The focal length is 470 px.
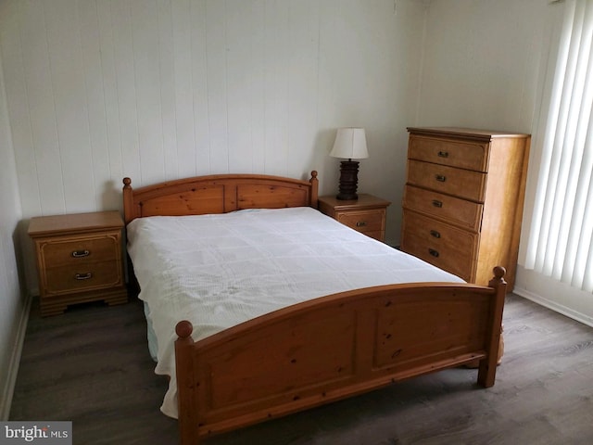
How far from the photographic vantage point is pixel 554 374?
99.9 inches

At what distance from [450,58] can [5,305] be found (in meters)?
3.72

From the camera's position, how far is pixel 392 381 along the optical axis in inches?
83.4

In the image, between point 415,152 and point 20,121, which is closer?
point 20,121

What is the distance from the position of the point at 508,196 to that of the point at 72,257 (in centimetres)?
303

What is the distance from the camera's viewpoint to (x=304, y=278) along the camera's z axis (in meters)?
2.30

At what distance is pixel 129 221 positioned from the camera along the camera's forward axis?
343 centimetres

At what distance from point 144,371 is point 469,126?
3071 millimetres

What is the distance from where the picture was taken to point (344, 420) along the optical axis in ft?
6.98

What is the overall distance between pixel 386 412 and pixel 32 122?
9.35ft

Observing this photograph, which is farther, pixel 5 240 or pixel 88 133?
pixel 88 133

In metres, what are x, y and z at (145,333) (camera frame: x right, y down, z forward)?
(-0.93, 0.68, 2.86)

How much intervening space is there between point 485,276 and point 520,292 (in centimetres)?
38

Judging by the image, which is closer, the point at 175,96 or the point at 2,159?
the point at 2,159

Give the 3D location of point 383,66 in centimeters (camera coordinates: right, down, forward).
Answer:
(77, -139, 415)

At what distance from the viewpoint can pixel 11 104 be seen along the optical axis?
120 inches

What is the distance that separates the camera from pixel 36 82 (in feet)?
10.1

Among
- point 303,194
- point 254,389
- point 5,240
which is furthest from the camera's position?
point 303,194

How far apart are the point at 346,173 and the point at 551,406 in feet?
7.65

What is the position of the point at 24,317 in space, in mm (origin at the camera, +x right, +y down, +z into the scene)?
(-1742, 608, 2982)

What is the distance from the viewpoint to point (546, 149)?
10.5 ft

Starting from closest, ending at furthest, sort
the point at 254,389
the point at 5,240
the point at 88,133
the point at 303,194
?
the point at 254,389 → the point at 5,240 → the point at 88,133 → the point at 303,194

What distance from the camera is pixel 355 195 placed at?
407 centimetres
